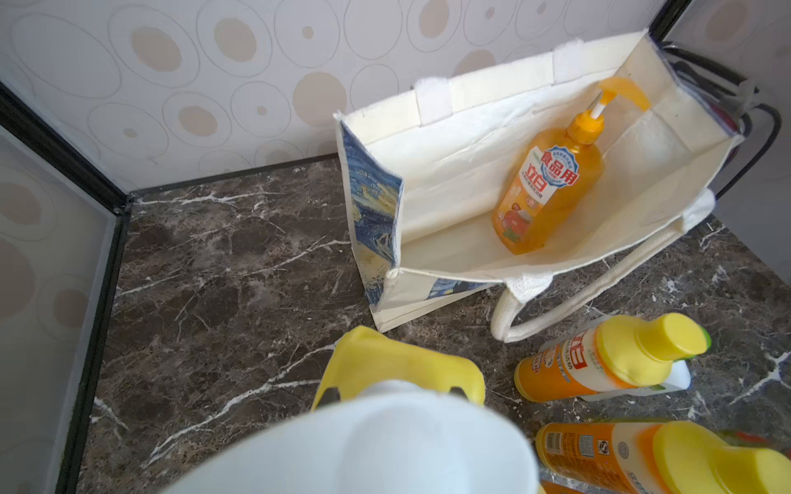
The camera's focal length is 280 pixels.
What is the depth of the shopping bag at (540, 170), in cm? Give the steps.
Actual size ≈ 26.5 cm
Endpoints: (512, 62), (576, 309)
Size in pixels = √((576 - 512)² + (309 - 62)²) = 255 px
Depth = focal length × actual size / size in pixels = 280 × 26.5 / 255 = 29.1 cm
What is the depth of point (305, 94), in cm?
52.9
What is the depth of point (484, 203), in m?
0.492
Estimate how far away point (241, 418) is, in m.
0.362
